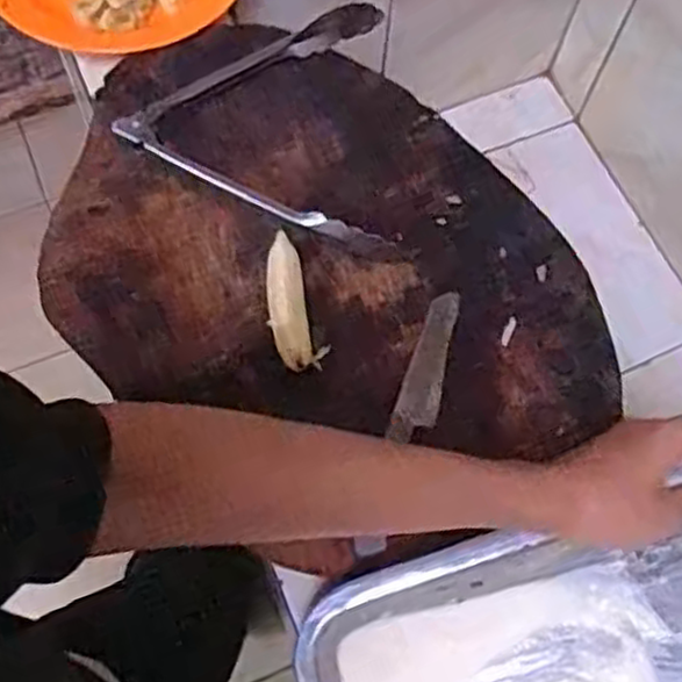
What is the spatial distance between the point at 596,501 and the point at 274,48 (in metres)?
0.390

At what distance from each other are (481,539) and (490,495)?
70 millimetres

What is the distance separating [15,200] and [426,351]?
43.40 inches

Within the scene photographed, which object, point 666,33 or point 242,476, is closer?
point 242,476

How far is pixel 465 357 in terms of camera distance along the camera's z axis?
0.542 meters

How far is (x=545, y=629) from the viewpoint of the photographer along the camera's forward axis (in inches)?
18.96

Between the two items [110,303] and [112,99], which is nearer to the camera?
[110,303]

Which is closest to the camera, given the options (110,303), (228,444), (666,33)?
(228,444)

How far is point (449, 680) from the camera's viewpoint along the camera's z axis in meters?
0.474

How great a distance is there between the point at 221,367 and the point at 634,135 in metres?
0.595

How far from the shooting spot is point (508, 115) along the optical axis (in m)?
0.990

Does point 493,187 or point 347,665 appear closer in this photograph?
point 347,665

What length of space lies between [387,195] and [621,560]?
0.285 metres

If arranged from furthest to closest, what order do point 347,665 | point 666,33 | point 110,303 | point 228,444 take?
point 666,33, point 110,303, point 347,665, point 228,444

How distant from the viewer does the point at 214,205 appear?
22.45 inches

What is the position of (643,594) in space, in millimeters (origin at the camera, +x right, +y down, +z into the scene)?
(172, 144, 484)

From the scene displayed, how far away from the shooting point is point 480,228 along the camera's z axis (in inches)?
23.09

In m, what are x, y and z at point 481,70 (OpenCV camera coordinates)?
(0.162, -0.311, 0.959)

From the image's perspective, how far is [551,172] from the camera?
38.20 inches

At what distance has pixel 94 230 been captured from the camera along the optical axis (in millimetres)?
560

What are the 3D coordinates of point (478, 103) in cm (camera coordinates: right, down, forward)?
(16.4, -28.3, 99.8)

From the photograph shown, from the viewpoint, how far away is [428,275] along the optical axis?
0.567m

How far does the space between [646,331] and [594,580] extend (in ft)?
1.575
